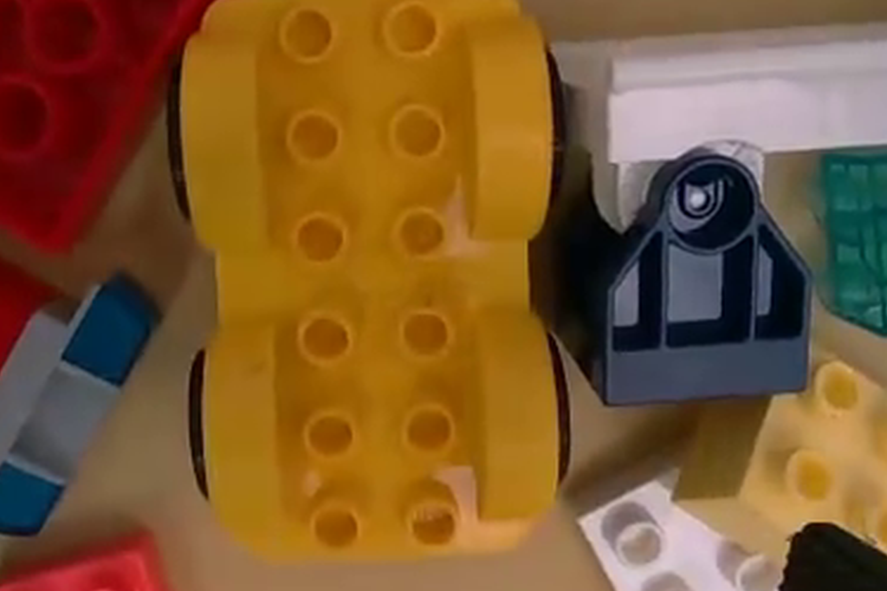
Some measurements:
With a dark bar growing down from the image's top, would the long white bar near [836, 95] stay uncovered longer than the pale yellow block near [836, 464]? Return JSON.

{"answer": "no"}

Held up as a printed transparency and seen from its reverse side, which side of the hollow red brick near [67, 27] would the long white bar near [836, 95] be on, right or left? Return JSON.

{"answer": "left"}

To find the long white bar near [836, 95] in a copy of this photo flipped top-to-bottom, should you look on the right or left? Return JSON.

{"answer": "right"}

If the pale yellow block near [836, 464] and the hollow red brick near [67, 27] got mixed up and traded places, where would the hollow red brick near [67, 27] sit relative to the pale yellow block near [836, 464] afterward, right or left? Return JSON.

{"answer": "right"}

If a level laser beam moves downward across the image from its top, which of the pale yellow block near [836, 464] or the long white bar near [836, 95] does it cross first? Return JSON.

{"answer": "the long white bar"}

Suppose a robot drags the pale yellow block near [836, 464] a little to the right. Relative to the image, is that away from the centre or toward the centre? Return JSON.

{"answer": "away from the centre"}

